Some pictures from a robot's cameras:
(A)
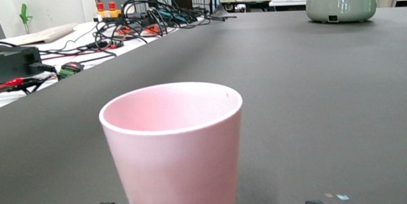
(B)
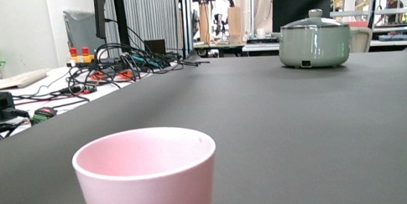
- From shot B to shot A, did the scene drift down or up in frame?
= up
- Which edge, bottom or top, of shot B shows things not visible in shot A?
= top
